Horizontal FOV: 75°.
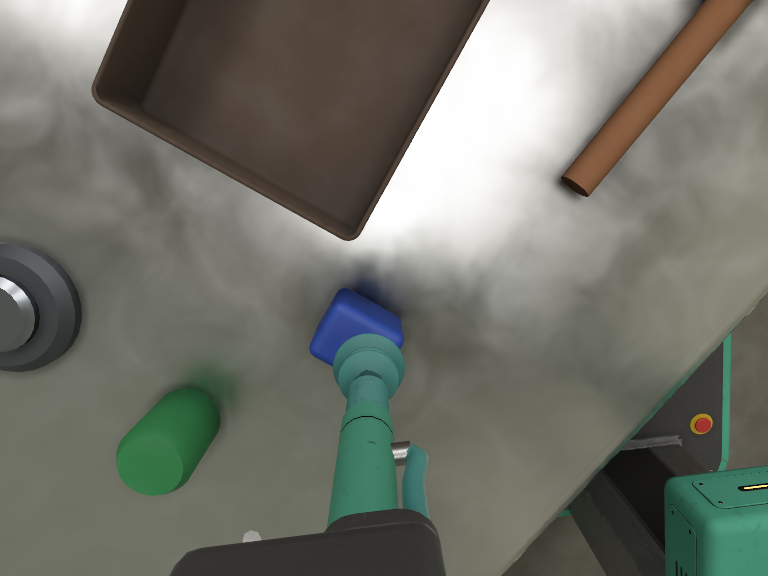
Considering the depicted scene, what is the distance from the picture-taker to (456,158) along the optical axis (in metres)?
0.33

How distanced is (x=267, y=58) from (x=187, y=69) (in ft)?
0.17

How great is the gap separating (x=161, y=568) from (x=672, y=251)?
17.68 inches

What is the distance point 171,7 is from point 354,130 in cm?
12.4

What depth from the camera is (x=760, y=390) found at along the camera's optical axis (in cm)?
133.9

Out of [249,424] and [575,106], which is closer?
[575,106]

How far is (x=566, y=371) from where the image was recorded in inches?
14.28

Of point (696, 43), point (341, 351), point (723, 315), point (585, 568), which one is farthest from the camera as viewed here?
point (585, 568)

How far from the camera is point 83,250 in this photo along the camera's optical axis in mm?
339

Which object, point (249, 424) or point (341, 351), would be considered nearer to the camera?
point (341, 351)

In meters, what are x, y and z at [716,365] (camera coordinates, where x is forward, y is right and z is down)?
(1.042, 0.692, 0.161)

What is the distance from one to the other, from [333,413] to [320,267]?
0.11m

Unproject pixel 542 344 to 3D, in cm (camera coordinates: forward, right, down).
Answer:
(35.8, 11.3, 4.0)

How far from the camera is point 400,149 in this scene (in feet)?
0.95

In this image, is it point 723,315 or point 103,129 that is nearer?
point 103,129

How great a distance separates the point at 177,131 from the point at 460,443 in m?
0.29

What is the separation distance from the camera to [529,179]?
0.33 m

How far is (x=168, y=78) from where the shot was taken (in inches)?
12.25

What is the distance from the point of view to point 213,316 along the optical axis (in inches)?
13.78

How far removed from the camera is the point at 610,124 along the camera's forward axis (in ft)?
1.02

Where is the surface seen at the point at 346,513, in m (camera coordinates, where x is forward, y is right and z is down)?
(0.116, -0.009, 0.052)

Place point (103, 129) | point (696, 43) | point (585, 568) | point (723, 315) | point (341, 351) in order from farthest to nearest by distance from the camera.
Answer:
point (585, 568) → point (723, 315) → point (103, 129) → point (696, 43) → point (341, 351)

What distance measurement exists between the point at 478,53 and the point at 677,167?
0.15 meters
